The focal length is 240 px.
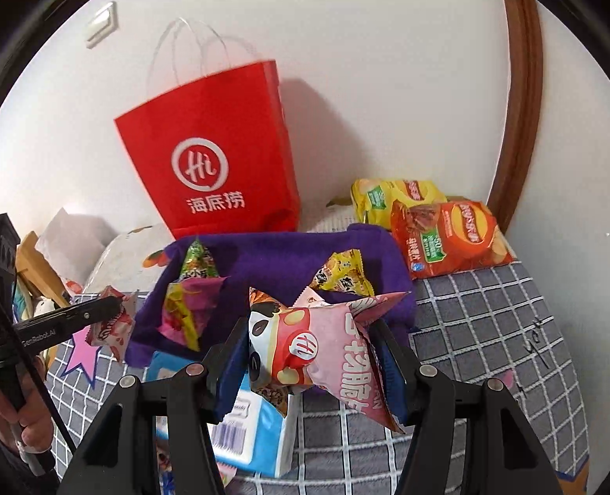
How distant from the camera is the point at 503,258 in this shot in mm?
273

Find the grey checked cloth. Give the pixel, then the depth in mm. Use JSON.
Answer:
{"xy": [483, 307], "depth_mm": 247}

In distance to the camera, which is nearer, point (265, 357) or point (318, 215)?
point (265, 357)

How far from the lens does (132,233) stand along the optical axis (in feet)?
1.603

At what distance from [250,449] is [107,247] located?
59.9cm

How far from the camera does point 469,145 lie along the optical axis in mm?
380

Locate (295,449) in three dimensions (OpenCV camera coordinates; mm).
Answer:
(-11, 193, 171)

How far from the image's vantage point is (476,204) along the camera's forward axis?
0.294 metres

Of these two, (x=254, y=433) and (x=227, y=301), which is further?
(x=227, y=301)

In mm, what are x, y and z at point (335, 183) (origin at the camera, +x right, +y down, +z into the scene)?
(59, -125, 454)

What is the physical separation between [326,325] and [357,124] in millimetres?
386

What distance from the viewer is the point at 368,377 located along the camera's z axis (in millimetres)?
80

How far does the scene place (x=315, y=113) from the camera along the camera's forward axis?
36.2 centimetres

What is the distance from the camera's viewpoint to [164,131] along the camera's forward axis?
251mm

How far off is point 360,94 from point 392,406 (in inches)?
16.45

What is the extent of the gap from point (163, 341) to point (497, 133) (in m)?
0.713

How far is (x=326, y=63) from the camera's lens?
302mm

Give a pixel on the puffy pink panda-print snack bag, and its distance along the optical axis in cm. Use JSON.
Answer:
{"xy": [327, 347], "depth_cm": 8.4}
